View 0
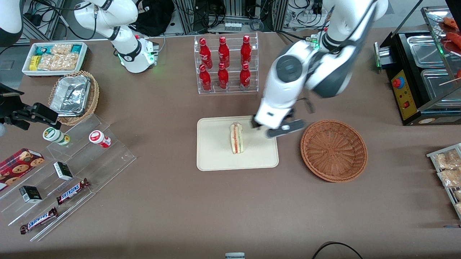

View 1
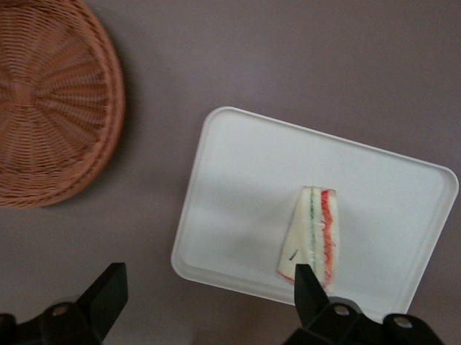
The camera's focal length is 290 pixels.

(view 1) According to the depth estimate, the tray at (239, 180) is 412 mm from the camera.
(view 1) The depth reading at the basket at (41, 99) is 385 mm.
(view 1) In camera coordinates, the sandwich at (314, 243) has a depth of 364 mm.
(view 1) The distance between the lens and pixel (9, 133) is 396 mm.
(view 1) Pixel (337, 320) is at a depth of 96 mm.
